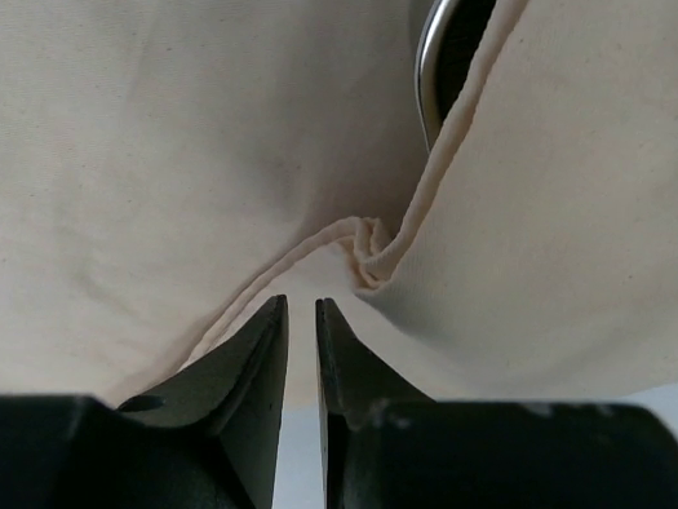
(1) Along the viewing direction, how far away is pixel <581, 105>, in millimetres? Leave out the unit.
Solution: 115
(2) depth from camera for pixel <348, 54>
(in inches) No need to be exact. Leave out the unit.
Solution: 6
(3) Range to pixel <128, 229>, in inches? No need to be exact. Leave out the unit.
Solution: 7
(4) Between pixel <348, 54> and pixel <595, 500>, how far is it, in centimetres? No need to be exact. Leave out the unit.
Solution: 13
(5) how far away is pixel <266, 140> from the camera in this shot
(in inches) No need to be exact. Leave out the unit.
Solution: 6
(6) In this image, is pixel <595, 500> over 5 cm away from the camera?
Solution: No
